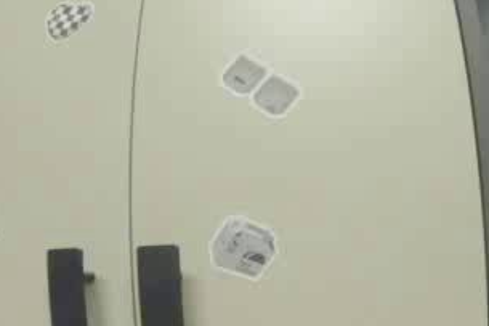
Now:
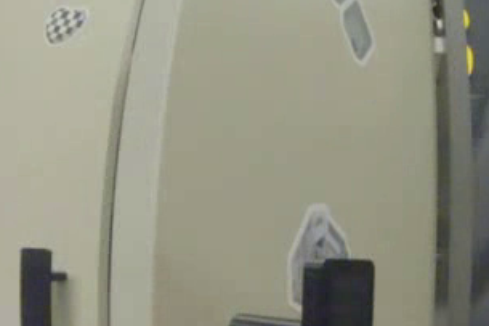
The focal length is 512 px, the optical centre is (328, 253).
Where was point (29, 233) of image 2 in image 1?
[50, 235]
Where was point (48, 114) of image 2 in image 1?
[59, 111]
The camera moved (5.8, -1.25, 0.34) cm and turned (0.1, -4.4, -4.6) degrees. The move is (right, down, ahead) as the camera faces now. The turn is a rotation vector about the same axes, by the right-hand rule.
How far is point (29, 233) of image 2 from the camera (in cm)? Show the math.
Same point in image 1: (50, 235)
Lens distortion: too large to triangulate
Estimated depth: about 37.4 cm
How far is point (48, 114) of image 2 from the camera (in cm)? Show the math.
Same point in image 1: (59, 111)
Lens distortion: too large to triangulate
Estimated depth: about 37.6 cm
